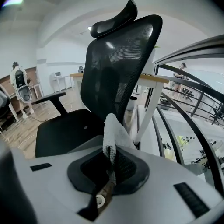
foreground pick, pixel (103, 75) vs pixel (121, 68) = pixel (121, 68)
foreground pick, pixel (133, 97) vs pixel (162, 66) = pixel (162, 66)
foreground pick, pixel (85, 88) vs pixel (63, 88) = pixel (85, 88)
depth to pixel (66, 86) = 3072 mm
